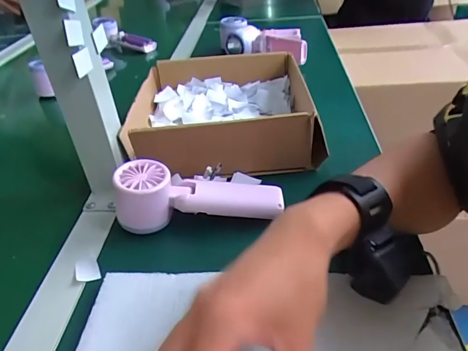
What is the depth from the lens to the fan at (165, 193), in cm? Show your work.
Edges: (116, 204), (280, 187)
Actual size across the line of sight ≈ 16.4 cm
Apparent size = √((280 − 116)² + (204 − 187)²) = 165 px
Focal length ≈ 390 px
Distance = focal length × actual size ÷ apparent size = 390 × 16.4 ÷ 165 = 38.8 cm
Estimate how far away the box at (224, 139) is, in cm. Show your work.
Edges: (118, 134), (322, 123)
Actual size across the line of sight ≈ 26.9 cm
Apparent size = √((322 − 118)² + (134 − 123)²) = 204 px
Distance = focal length × actual size ÷ apparent size = 390 × 26.9 ÷ 204 = 51.4 cm
